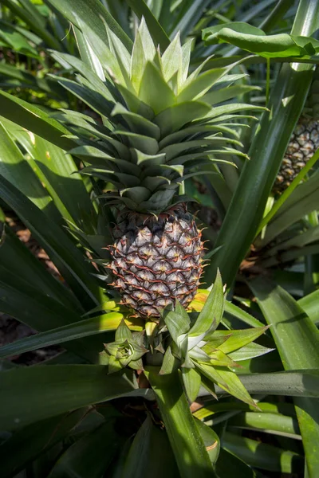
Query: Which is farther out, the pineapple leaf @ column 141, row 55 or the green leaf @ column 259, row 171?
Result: The green leaf.
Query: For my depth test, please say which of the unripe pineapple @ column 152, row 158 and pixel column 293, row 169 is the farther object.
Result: Pixel column 293, row 169.
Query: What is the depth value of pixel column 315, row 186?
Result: 0.833 metres.
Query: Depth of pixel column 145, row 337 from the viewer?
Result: 0.704 metres.
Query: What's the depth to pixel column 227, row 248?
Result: 0.791 metres.
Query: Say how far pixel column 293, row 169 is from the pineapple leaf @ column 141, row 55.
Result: 0.474 metres.
